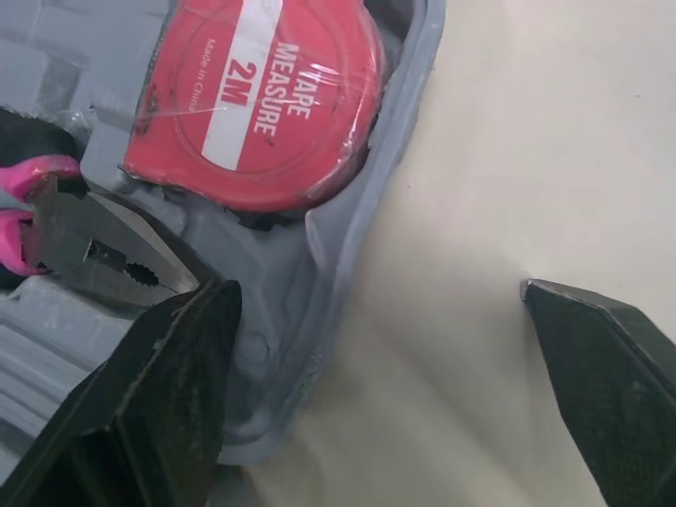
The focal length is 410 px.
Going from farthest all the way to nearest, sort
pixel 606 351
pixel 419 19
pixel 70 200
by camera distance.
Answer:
pixel 70 200
pixel 419 19
pixel 606 351

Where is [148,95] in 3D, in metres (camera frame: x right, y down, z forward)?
(-0.049, -0.040, 0.105)

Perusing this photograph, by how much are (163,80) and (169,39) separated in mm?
10

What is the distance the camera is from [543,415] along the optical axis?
0.331 feet

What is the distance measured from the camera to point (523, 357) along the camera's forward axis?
103 mm

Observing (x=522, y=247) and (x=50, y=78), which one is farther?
(x=50, y=78)

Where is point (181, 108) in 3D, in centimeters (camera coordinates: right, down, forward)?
(-3.9, -3.6, 10.2)

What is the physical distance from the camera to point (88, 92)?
124 millimetres

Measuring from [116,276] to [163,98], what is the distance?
0.05 m

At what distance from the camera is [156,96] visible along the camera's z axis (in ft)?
0.34

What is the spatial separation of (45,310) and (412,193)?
0.11m

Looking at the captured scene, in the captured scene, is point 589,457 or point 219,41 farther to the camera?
point 219,41

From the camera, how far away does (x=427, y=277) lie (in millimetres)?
109

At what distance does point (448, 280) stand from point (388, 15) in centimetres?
6.6

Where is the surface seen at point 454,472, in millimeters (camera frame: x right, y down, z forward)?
(29, 55, 105)

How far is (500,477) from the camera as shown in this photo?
10.2 centimetres

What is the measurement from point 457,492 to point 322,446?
3.6 cm

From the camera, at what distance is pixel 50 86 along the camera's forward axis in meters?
0.13

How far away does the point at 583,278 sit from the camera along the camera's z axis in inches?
4.00

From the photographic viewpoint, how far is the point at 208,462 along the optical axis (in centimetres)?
7.2

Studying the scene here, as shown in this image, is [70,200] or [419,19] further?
[70,200]

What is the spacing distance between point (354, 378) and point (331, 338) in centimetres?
1.7

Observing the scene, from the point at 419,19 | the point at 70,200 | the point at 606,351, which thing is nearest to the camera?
the point at 606,351
